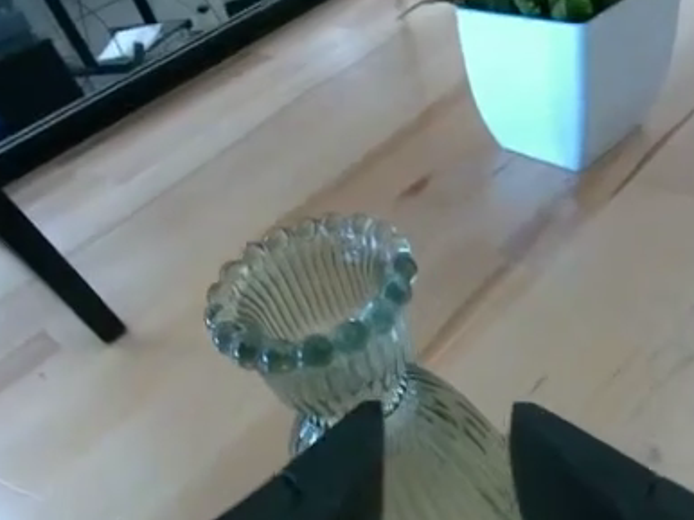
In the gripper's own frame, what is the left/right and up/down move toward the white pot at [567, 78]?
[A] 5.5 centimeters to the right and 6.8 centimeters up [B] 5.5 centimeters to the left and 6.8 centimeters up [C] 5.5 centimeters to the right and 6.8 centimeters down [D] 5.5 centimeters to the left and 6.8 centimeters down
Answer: [A]
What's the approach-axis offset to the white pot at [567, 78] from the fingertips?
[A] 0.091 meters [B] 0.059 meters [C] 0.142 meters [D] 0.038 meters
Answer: [C]
